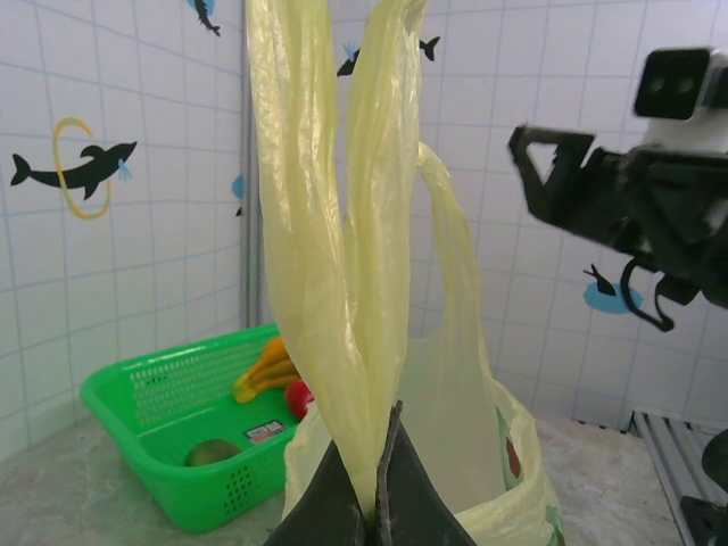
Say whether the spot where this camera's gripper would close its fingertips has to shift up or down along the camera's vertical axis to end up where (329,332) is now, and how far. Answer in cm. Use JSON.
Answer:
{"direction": "up", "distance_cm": 2.3}

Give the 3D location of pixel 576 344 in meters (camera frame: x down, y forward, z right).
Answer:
(0.114, 0.736, 0.354)

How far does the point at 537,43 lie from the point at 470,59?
0.334 ft

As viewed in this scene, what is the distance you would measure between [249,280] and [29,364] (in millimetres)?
428

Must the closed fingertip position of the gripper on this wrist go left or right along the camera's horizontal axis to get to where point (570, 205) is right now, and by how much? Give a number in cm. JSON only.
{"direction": "right", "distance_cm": 14.5}

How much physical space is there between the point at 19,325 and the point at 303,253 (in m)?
0.61

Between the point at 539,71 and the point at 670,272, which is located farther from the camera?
the point at 539,71

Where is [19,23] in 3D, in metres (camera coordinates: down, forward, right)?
(-0.278, 0.488, -0.379)

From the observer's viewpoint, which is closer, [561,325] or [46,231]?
[46,231]

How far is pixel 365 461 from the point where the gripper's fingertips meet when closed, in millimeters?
24

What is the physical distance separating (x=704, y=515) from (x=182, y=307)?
0.78 meters

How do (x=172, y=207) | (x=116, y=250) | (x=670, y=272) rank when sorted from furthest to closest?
(x=172, y=207) → (x=116, y=250) → (x=670, y=272)

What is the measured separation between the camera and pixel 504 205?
0.74m

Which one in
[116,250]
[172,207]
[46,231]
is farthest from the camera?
[172,207]

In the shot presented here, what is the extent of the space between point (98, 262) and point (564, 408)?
0.77 meters

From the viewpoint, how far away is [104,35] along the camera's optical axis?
1.893ft

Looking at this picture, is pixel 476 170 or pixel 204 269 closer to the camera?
pixel 476 170

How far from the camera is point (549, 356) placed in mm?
754

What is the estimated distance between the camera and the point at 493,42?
0.70 metres

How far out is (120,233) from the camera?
64.2cm

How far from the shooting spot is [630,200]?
223 millimetres

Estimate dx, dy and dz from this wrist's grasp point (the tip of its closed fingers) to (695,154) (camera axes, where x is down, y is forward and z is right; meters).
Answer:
(-0.093, 0.125, 0.165)

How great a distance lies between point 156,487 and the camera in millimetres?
395

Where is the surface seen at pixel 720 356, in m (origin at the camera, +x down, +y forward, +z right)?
(0.123, 0.667, 0.542)

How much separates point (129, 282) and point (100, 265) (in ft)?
0.18

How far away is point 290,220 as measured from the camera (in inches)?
2.91

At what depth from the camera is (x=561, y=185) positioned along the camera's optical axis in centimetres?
30.6
